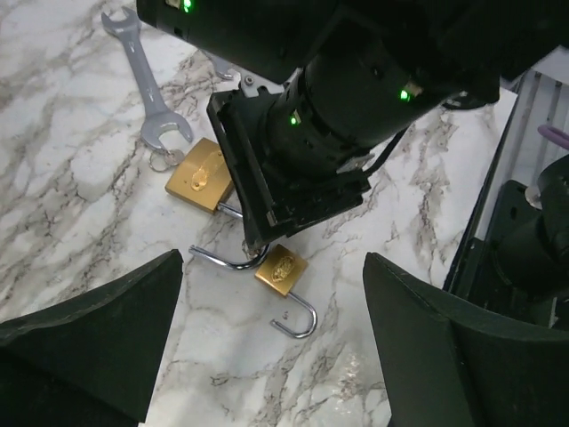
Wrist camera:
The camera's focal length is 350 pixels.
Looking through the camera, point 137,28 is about 16.2 inches away.
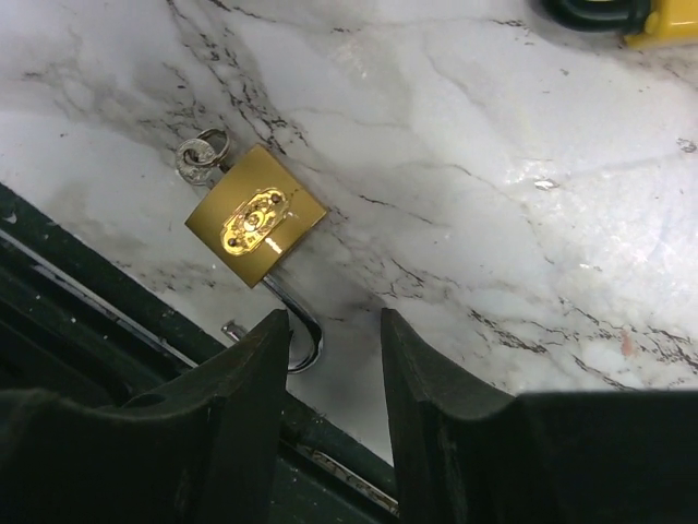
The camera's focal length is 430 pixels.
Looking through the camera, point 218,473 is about 2.7 inches away.
